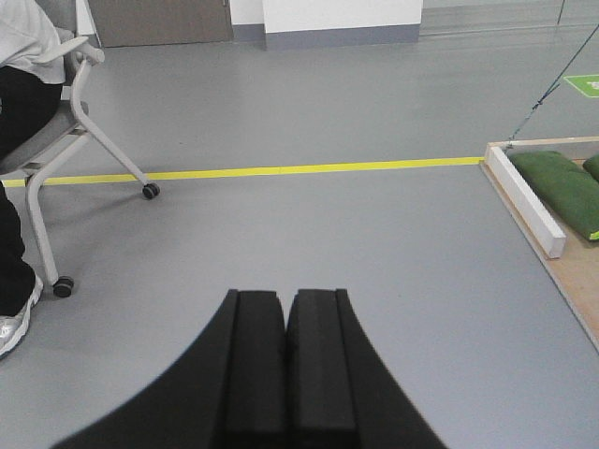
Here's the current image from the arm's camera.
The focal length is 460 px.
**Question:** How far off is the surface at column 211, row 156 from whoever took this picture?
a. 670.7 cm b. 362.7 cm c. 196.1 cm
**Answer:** c

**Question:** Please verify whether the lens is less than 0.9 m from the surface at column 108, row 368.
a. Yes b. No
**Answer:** b

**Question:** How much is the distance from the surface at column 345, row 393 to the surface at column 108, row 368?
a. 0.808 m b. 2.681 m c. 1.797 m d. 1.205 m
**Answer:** d

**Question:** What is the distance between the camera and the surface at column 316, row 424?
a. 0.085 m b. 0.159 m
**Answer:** a

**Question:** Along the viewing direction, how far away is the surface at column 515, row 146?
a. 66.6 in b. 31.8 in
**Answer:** a

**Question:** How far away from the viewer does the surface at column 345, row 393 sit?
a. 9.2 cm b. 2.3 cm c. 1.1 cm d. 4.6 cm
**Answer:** a

